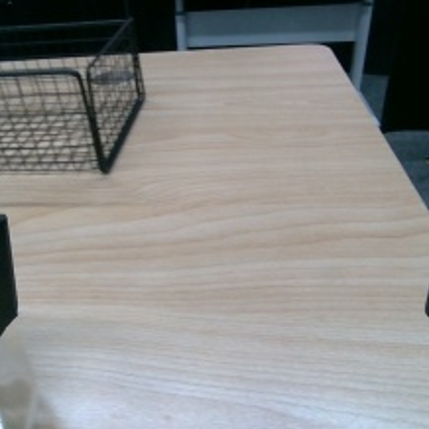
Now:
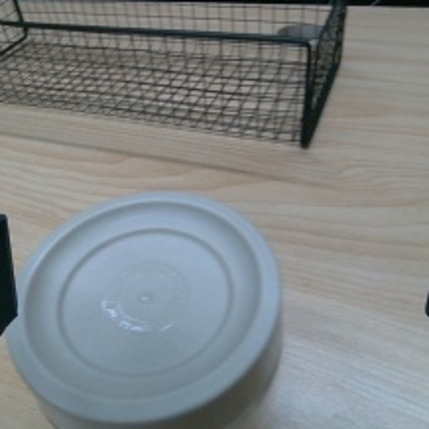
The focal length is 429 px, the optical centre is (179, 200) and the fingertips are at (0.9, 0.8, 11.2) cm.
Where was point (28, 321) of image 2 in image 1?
out of view
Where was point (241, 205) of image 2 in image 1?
[39, 235]
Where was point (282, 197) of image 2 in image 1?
[79, 221]
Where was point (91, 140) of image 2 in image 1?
out of view
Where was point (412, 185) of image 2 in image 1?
[198, 191]
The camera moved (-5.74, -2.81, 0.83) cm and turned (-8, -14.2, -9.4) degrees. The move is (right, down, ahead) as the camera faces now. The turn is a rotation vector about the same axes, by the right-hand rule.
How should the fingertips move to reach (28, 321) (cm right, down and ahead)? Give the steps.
Same point in image 1: out of view, so can't triangulate
Depth by eye ≈ 12.4 cm
Right of the camera = (x - centre x) * depth / focal length = (28 - 179) * 12.4 / 429 = -4.4 cm
Down from the camera = (y - centre y) * depth / focal length = (321 - 200) * 12.4 / 429 = 3.5 cm
Offset = (right, down, depth) - fingertips = (-4.4, 3.5, 12.4) - (0.9, 0.8, 11.2) = (-5.3, 2.7, 1.2) cm
Between the fingers? no
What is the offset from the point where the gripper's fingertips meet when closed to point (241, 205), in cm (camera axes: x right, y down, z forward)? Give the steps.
Same point in image 1: (39, 235)
Lens distortion: small
Corrected for the turn = (39, 235) rotated by (8, 14.2, 9.4) degrees = (151, 161)
Shift in x = 151 - 241 = -90 px
Pixels from centre = 151 - 179 = -28 px
Depth = (focal length * move right - pixels from centre * move ahead) / shift = (429 * (-5.74) - (-28) * 0.83) / (-90) = (-2462.46 - (-23.24)) / (-90) = -2439.22 / (-90) = 27.1 cm
Right of the camera = (x - centre x) * depth / focal length = (241 - 179) * 27.1 / 429 = 3.9 cm
Down from the camera = (y - centre y) * depth / focal length = (205 - 200) * 27.1 / 429 = 0.3 cm
Offset = (right, down, depth) - fingertips = (3.9, 0.3, 27.1) - (0.9, 0.8, 11.2) = (3.0, -0.5, 15.9) cm
Between the fingers? no
